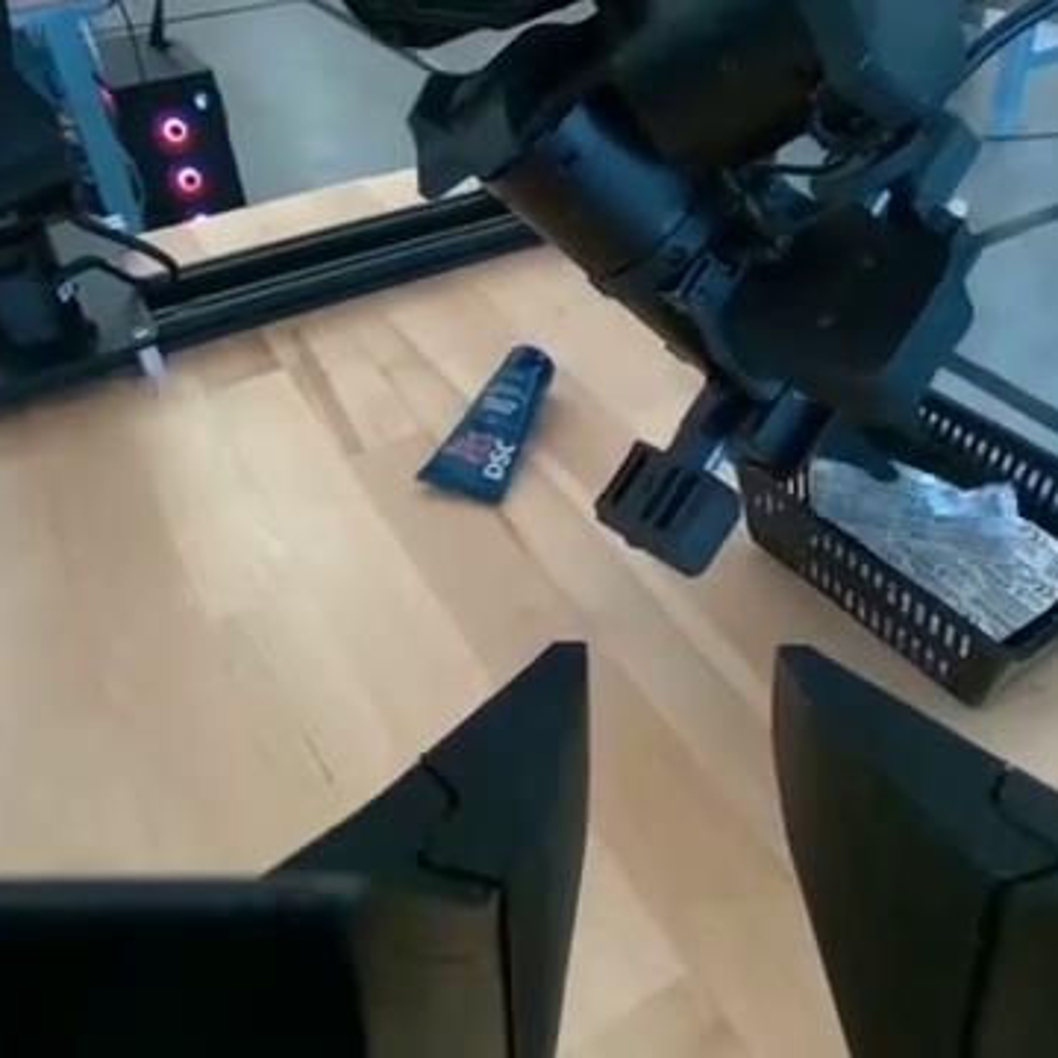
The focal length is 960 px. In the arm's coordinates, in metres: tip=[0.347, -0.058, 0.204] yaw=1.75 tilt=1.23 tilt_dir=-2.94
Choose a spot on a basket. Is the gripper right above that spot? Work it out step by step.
Basket: at (974, 454)
Going straight down, the gripper lands: below the image
Gap right in the image: about 0.151 m
Gap up in the image: about 0.284 m
Image right, in the arm's axes = (cos(yaw), sin(yaw)) = (cos(1.75), sin(1.75)) = (-0.178, 0.984)
Image up, in the arm's axes = (-sin(yaw), cos(yaw)) = (-0.984, -0.178)
Move = gap right * image right + gap up * image up = 0.151 * (-0.178, 0.984) + 0.284 * (-0.984, -0.178) = (-0.306, 0.098) m
Goal = tip + move = (0.347, -0.058) + (-0.306, 0.098) = (0.041, 0.040) m
Distance to move = sqrt((-0.306)^2 + 0.098^2) = 0.321 m
Lined up (within 0.02 m)? 0.321 >= 0.02, so no
